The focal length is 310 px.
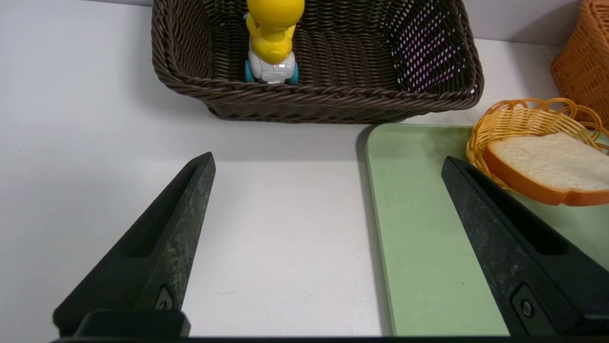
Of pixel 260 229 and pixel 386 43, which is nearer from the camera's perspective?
pixel 260 229

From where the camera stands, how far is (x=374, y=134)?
1.173 feet

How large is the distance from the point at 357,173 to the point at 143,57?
11.09 inches

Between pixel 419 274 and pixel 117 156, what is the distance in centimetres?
32.7

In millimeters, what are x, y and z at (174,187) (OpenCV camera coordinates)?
(-42, 5, 100)

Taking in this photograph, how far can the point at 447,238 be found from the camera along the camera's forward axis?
0.330 meters

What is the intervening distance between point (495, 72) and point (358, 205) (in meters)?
0.309

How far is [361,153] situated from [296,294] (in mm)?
170

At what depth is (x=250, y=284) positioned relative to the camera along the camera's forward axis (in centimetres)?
28.1

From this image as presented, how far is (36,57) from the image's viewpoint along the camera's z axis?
33.2 centimetres

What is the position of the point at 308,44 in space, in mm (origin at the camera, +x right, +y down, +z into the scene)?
(5, -163, 385)

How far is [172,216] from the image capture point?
8.8 centimetres

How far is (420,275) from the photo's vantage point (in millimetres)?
309

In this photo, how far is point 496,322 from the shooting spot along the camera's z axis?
0.303 meters

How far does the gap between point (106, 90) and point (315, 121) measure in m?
0.232

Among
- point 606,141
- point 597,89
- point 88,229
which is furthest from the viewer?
point 606,141

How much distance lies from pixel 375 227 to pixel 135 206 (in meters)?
0.239

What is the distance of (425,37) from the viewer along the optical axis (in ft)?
1.158

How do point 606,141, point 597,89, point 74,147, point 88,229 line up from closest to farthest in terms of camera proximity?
point 88,229, point 74,147, point 597,89, point 606,141

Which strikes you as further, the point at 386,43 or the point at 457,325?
the point at 386,43

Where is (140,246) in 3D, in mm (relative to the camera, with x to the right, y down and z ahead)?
(-42, 19, 78)

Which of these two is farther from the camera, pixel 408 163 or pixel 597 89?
pixel 597 89

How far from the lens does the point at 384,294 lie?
29.8cm
